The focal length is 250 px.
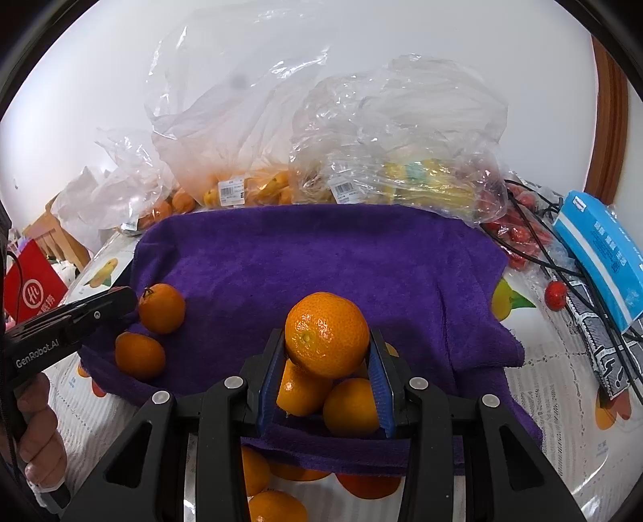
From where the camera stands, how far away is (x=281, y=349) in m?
0.102

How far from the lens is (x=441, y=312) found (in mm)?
162

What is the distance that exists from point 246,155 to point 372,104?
0.162 meters

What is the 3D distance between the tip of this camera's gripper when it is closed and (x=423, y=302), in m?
0.088

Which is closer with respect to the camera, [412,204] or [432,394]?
[432,394]

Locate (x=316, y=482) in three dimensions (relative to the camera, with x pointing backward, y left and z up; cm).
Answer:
(-10.1, 0.5, -11.6)

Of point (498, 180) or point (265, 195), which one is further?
point (265, 195)

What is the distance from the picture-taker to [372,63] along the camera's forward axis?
0.258m

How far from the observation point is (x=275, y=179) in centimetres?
29.4

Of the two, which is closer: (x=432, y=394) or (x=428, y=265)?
(x=432, y=394)

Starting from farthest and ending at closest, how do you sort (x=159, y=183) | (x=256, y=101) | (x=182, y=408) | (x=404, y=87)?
(x=159, y=183)
(x=256, y=101)
(x=404, y=87)
(x=182, y=408)

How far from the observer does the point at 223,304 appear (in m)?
0.199

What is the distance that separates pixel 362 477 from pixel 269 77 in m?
0.291

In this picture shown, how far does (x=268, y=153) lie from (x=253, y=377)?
10.55 inches

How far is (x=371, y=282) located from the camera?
202mm

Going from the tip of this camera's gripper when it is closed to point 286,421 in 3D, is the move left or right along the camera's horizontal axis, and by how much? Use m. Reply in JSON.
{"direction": "left", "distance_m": 0.024}

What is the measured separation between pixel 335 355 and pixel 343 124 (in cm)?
19.6

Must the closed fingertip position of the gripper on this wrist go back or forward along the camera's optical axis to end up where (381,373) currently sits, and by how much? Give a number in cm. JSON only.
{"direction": "back", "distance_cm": 4.4}

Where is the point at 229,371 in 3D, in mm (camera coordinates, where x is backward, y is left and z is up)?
(-153, 67, -68)

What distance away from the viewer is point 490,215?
6.71 inches

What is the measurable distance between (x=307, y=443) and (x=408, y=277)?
0.153 m

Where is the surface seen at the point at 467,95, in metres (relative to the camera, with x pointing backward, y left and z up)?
(-0.114, -0.095, 0.120)

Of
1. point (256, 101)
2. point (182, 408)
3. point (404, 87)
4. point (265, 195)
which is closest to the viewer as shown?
point (182, 408)

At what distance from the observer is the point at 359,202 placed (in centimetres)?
24.5

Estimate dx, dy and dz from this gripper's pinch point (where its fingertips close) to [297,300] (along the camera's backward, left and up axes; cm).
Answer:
(-6.6, 2.4, 1.5)

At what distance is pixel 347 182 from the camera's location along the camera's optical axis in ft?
0.791

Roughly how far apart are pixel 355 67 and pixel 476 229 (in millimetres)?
287
